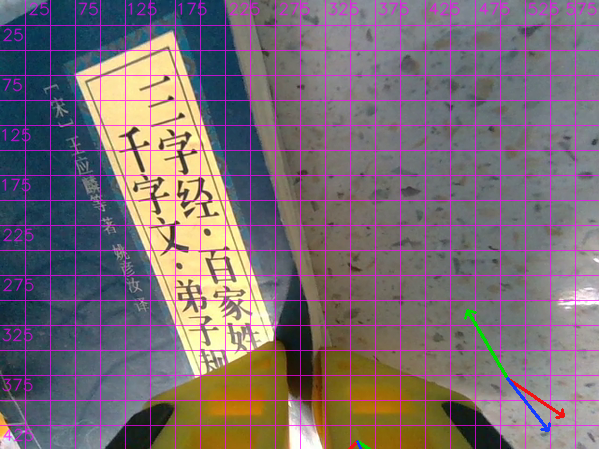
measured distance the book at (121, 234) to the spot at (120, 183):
1.4 cm
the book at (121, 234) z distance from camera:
9.3 cm
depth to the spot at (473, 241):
7.6 cm
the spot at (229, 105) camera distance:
7.2 cm
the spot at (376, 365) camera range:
7.7 cm
